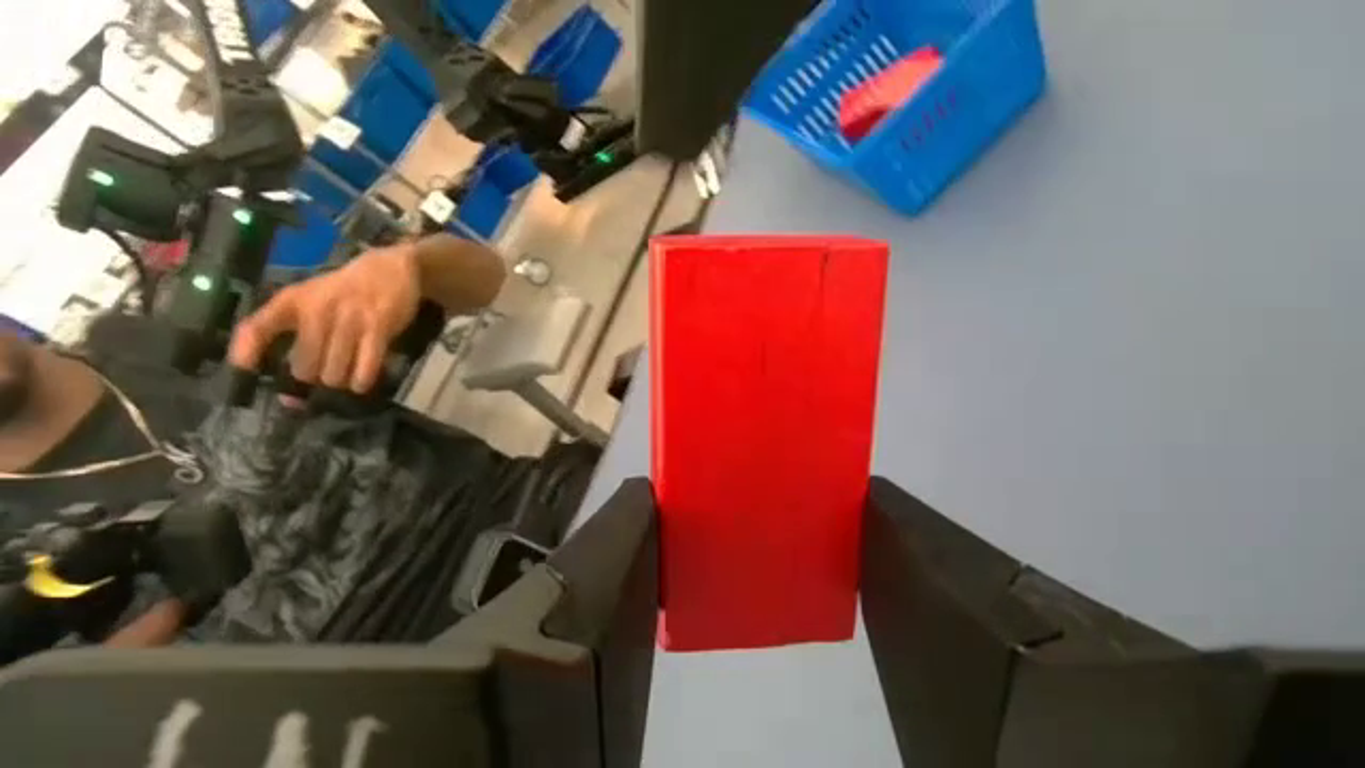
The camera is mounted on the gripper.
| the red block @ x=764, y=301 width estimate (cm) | 3 |
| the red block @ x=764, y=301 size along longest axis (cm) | 6 |
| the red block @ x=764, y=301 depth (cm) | 9 |
